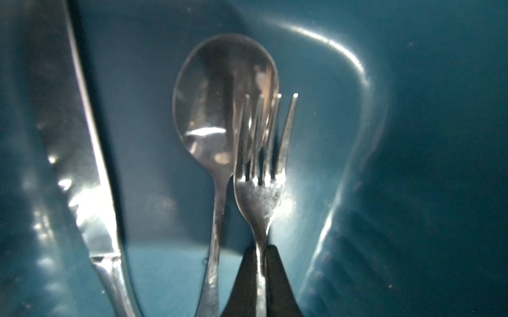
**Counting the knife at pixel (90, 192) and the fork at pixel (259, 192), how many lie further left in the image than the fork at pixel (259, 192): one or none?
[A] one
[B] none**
[A] one

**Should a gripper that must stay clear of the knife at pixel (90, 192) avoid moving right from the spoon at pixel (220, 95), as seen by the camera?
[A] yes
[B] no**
[B] no

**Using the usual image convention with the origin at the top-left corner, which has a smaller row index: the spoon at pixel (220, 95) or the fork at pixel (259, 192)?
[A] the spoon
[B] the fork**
[A] the spoon

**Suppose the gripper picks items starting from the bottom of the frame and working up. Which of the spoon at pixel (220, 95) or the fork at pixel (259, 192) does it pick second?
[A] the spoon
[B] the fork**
[A] the spoon

